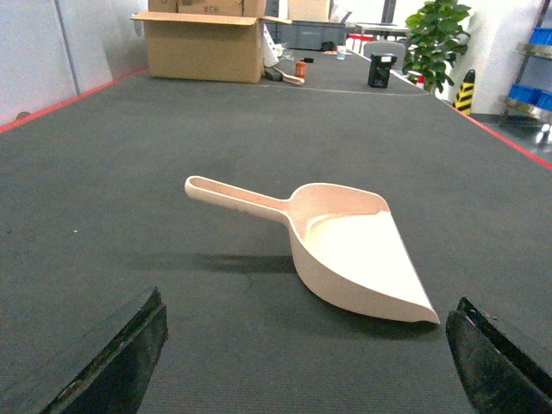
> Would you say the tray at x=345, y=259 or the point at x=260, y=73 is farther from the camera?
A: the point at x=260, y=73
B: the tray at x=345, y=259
A
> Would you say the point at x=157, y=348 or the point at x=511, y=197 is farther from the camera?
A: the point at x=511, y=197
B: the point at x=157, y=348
A
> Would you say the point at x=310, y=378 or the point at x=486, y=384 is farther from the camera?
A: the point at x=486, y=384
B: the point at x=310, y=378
B
